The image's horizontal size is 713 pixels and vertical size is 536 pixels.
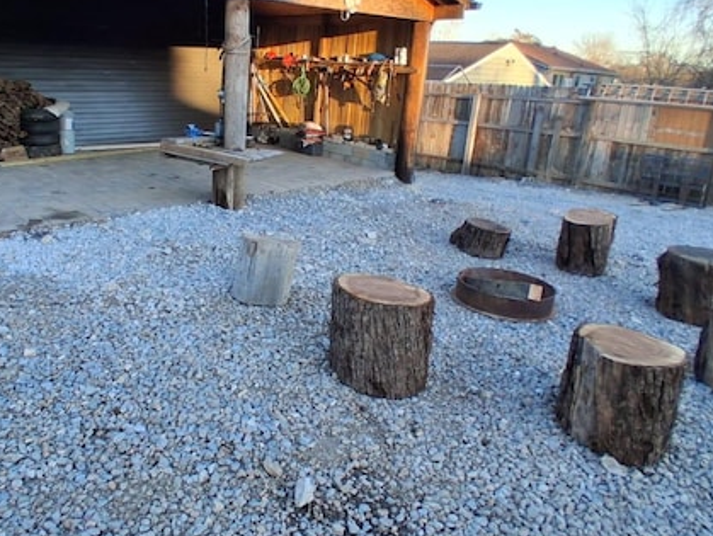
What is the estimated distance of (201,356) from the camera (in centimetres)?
327

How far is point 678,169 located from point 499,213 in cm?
360

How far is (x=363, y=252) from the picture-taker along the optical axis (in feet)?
18.0

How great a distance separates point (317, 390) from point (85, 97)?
802cm

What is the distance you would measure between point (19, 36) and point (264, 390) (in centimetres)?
795

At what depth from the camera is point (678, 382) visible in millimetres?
2741

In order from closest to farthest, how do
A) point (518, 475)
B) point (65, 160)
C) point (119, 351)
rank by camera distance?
point (518, 475), point (119, 351), point (65, 160)

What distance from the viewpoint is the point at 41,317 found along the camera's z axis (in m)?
3.45

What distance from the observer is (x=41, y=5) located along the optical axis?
315 inches

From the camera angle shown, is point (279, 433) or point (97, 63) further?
point (97, 63)

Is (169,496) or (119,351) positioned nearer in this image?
(169,496)

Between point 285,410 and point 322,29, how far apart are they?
895 centimetres

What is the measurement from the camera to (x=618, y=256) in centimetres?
630

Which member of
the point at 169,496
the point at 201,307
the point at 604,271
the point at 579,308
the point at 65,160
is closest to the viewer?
the point at 169,496

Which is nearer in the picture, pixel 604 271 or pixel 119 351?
pixel 119 351

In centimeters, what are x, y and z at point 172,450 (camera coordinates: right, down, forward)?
(-82, 81, 250)

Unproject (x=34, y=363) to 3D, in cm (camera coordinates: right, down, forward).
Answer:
(-177, 53, 297)

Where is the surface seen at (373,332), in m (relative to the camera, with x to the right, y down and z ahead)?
(0.08, 0.33, 3.05)

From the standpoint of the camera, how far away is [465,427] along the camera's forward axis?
2958mm

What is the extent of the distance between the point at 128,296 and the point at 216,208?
2427mm

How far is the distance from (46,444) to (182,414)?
0.61m

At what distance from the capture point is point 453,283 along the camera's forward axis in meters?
4.99

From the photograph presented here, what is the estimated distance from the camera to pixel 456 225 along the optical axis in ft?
22.6
